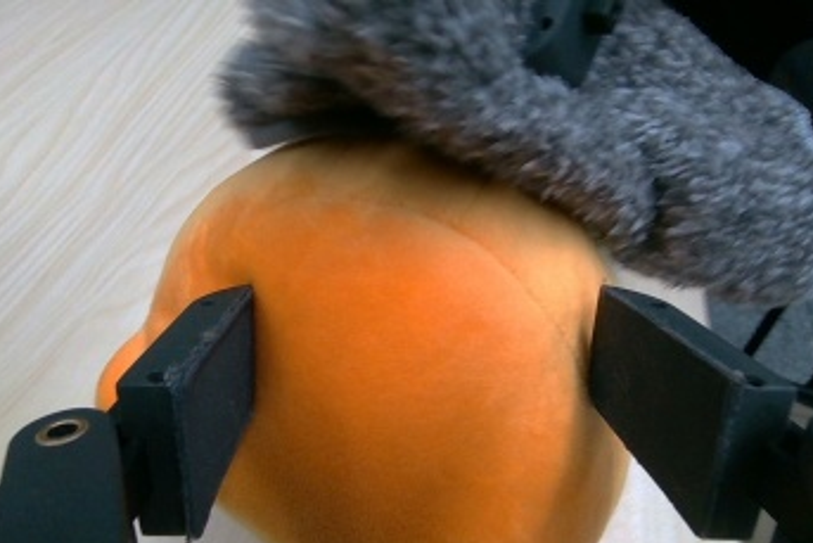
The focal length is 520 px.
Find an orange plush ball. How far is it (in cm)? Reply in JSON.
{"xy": [430, 456], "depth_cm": 8.4}
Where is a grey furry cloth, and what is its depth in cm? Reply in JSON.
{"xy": [674, 152], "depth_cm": 11.5}
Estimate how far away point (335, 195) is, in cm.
9.1
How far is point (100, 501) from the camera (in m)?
0.051
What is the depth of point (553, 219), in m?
0.098
